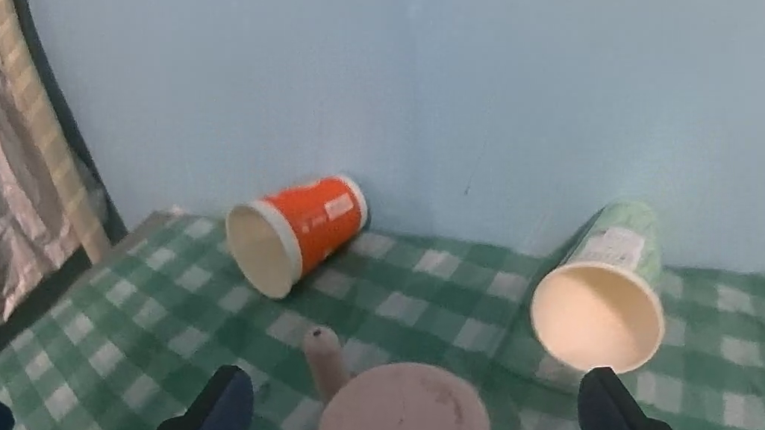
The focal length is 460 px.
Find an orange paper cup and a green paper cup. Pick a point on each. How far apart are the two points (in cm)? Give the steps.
Orange paper cup: pixel (278, 237), depth ≈ 33.7 cm
Green paper cup: pixel (593, 310), depth ≈ 33.0 cm
Offset across the image ≈ 24.5 cm
Depth offset = 33.7 - 33.0 = 0.7 cm
Distance = sqrt(offset across the image^2 + depth offset^2) = sqrt(24.5^2 + 0.7^2) = 24.5 cm
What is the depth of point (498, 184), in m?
0.39
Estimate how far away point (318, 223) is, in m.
0.38
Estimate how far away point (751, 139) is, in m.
0.28
